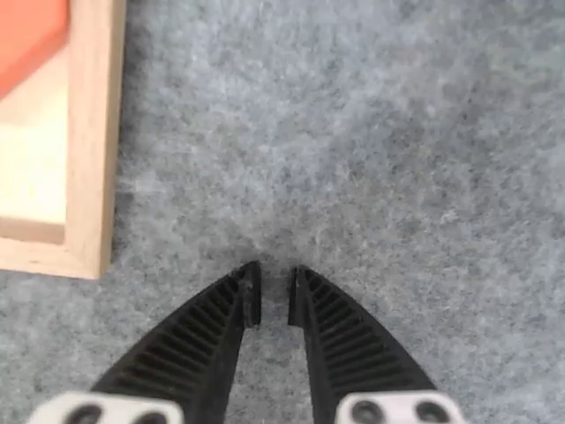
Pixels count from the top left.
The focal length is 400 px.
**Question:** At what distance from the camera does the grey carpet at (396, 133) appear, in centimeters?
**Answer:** Approx. 10.9 centimeters.

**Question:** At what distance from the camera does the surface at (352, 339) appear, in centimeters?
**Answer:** Approx. 9.4 centimeters.

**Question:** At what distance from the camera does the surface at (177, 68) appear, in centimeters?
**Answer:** Approx. 10.3 centimeters.

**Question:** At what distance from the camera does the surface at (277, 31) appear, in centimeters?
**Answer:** Approx. 10.1 centimeters.

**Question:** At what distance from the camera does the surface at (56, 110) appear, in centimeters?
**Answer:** Approx. 10.1 centimeters.

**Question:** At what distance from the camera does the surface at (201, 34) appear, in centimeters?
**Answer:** Approx. 10.1 centimeters.

